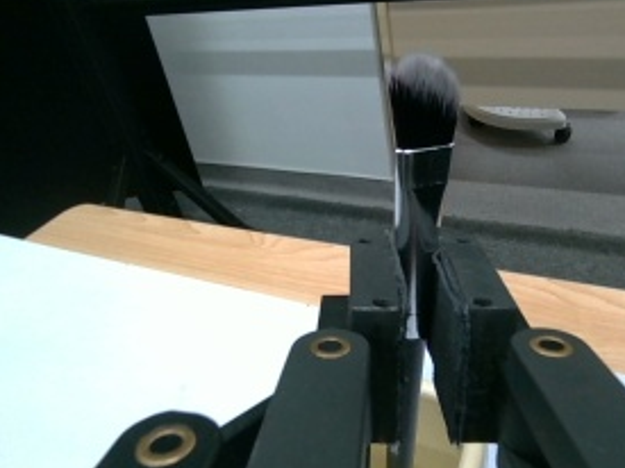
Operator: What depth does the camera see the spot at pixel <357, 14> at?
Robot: 51.2 in.
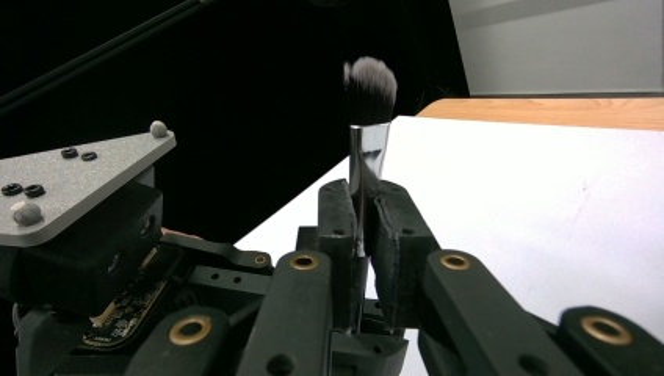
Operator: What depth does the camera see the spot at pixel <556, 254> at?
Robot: 10.7 in.
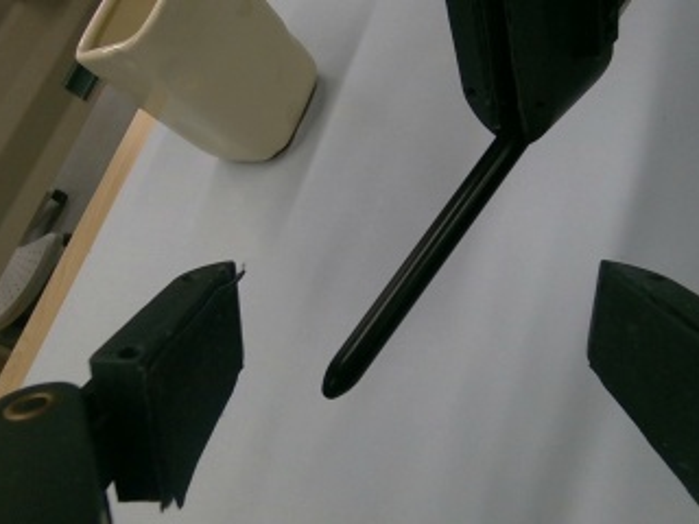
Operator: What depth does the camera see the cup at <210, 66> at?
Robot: 9.8 in.
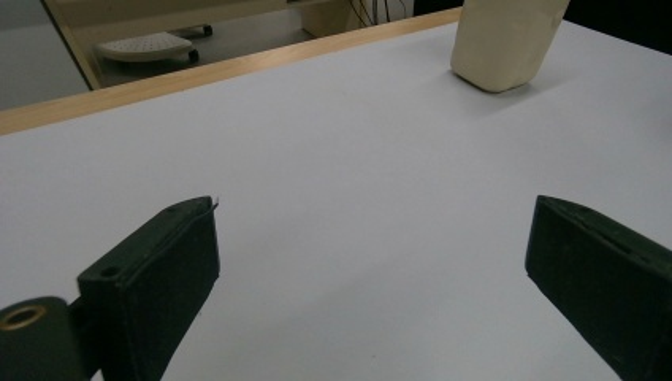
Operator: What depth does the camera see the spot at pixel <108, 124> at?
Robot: 13.1 in.
